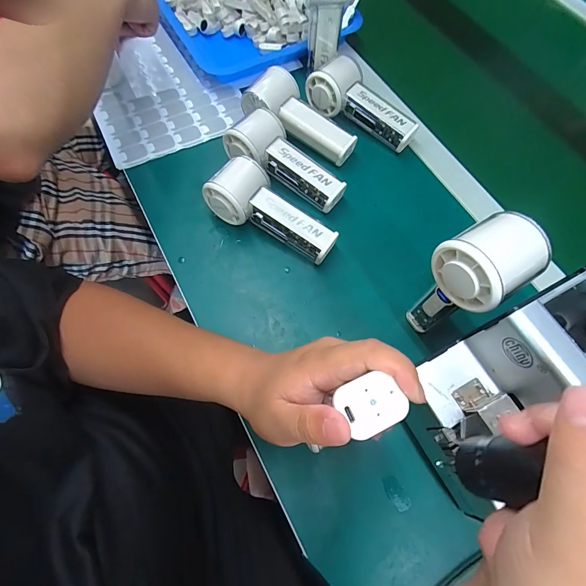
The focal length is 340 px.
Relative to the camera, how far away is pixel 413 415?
0.895ft

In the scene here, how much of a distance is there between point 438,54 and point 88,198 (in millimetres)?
814

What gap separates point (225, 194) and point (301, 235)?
90mm

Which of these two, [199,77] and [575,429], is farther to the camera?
[199,77]

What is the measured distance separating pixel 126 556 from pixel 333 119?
49.9 centimetres

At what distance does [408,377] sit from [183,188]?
35.9 centimetres

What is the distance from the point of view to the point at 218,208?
1.274 feet

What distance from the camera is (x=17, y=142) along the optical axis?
0.832 ft

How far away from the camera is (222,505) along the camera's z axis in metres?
0.502

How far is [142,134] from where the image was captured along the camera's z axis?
1.499 feet

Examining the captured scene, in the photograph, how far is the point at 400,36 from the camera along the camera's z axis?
755 mm

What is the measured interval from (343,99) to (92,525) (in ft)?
1.626

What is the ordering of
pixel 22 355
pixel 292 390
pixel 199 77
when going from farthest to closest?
pixel 199 77
pixel 22 355
pixel 292 390

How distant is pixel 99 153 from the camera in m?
0.743

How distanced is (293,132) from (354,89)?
0.093m

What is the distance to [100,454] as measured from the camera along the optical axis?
0.273 metres

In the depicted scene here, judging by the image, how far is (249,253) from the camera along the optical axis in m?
0.400

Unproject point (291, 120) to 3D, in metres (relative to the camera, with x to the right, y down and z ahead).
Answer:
(-0.002, -0.210, 0.418)

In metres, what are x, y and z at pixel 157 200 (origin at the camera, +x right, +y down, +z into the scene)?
(-0.167, -0.115, 0.423)

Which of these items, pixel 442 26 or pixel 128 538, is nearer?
pixel 128 538

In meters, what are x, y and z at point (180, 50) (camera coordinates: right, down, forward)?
(-0.168, -0.361, 0.511)

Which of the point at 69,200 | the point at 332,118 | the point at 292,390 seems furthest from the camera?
the point at 69,200
